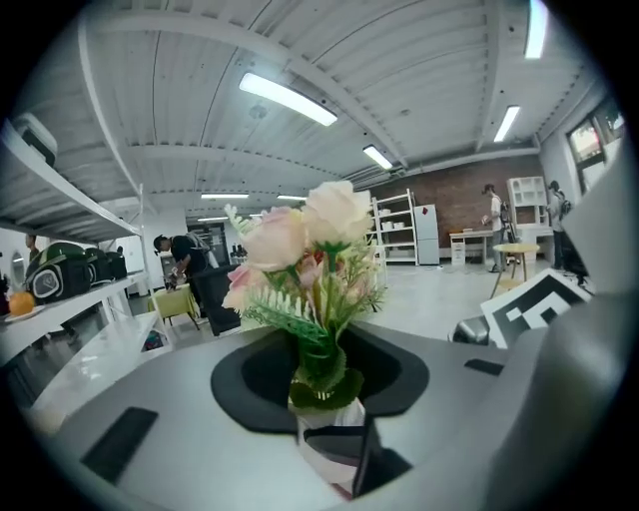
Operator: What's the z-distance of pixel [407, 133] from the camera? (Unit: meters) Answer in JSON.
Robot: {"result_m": 2.266}
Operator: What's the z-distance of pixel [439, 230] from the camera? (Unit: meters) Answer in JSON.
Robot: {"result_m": 3.457}
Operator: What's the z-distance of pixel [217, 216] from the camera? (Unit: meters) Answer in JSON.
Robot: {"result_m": 4.609}
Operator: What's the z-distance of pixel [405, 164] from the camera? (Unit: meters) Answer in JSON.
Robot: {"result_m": 3.411}
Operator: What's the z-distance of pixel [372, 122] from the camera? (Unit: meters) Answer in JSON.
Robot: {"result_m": 1.928}
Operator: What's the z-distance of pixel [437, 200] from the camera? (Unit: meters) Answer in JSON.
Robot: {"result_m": 3.374}
